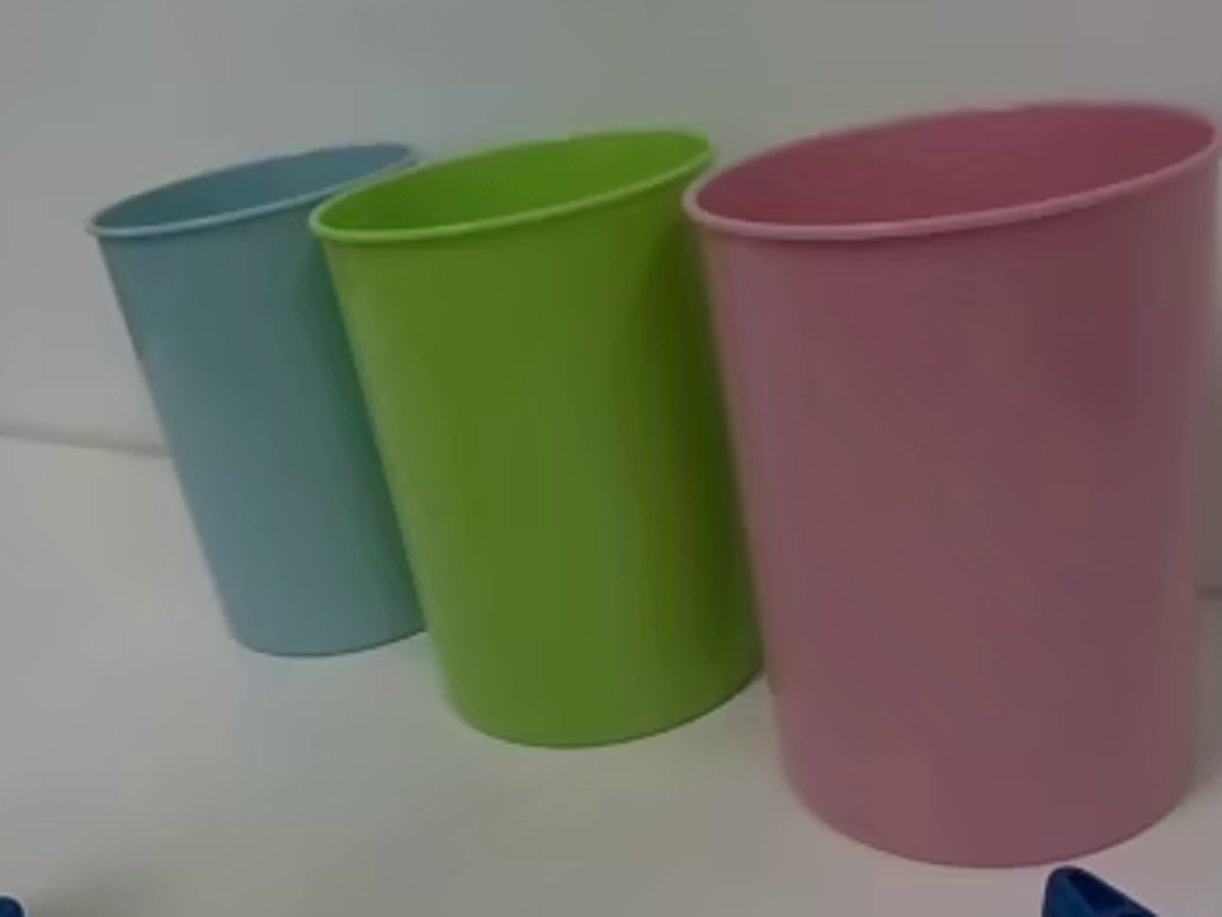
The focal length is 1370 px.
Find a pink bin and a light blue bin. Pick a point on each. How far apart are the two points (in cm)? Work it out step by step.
Pink bin: at (966, 425), depth ≈ 38.7 cm
Light blue bin: at (244, 345), depth ≈ 60.7 cm
Gap in the image plane ≈ 25.5 cm
Depth gap = 60.7 − 38.7 = 22.0 cm
Distance = √(gap in the image plane² + depth gap²) = √(25.5² + 22.0²) = 33.7 cm
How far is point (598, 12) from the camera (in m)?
0.64
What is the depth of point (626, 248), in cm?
48.0
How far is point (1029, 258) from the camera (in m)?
0.36
